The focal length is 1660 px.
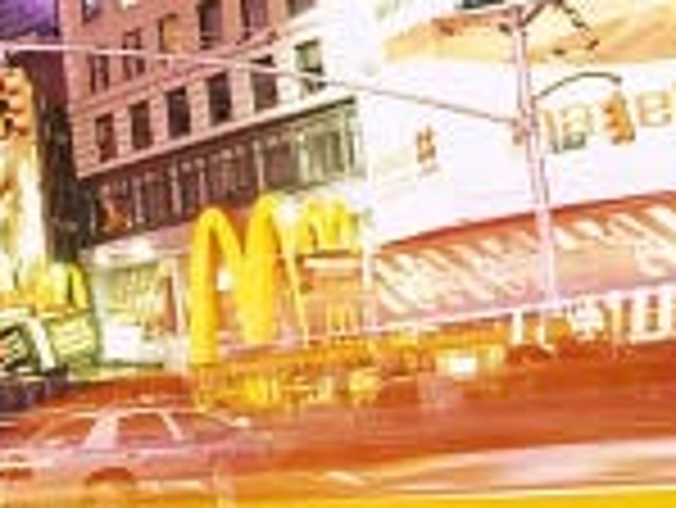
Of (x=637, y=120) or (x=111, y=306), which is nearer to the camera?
(x=637, y=120)

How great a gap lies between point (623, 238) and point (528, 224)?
2167 mm

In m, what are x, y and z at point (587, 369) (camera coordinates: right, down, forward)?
(1.44, 0.69, 10.42)

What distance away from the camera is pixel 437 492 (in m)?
7.73

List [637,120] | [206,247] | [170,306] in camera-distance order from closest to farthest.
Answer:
[206,247]
[637,120]
[170,306]

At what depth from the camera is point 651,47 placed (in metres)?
39.2

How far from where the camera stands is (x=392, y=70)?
42.9 metres

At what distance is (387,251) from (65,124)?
80.4 ft

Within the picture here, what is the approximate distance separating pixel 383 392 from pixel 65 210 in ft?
170

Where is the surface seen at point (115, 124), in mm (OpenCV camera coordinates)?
(-8323, -4792, 61135)

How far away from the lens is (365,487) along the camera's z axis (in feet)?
28.9

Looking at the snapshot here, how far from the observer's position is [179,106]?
58.2 meters

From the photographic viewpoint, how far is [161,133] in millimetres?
58567

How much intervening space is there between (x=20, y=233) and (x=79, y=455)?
37600mm

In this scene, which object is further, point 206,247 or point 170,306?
point 170,306

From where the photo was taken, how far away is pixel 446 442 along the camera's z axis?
9.81 meters

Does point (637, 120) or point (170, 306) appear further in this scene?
point (170, 306)

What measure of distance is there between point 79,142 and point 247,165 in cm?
1056

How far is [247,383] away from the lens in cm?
1701

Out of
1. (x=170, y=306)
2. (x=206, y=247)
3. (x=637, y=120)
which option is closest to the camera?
(x=206, y=247)

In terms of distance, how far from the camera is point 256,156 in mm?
54821

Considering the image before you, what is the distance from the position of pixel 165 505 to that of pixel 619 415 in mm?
2514

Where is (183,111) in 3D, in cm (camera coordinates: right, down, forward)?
(-550, -500, 5805)
